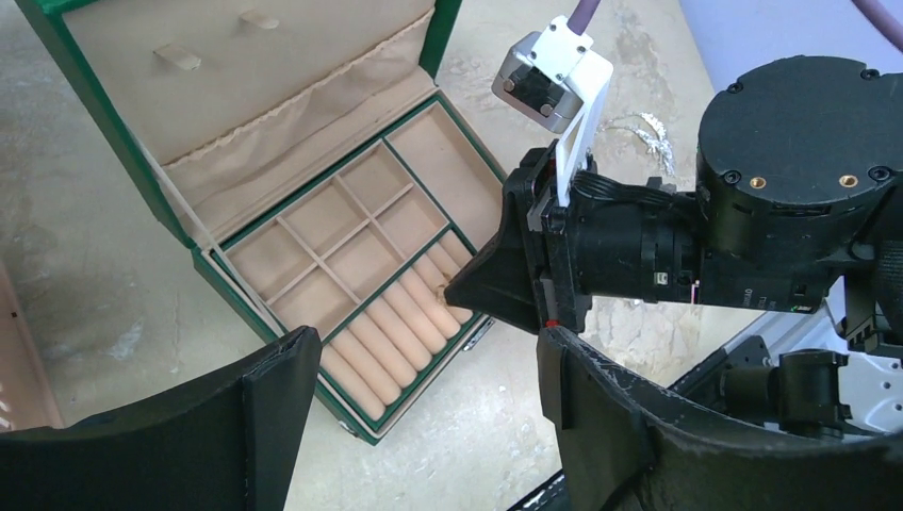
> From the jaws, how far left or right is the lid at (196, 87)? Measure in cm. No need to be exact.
Left: 11cm.
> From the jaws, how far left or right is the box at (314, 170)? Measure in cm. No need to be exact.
Left: 9cm.
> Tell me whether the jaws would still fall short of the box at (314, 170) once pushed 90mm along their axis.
Yes.
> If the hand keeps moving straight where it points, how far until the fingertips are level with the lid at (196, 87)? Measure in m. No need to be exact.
0.12m.
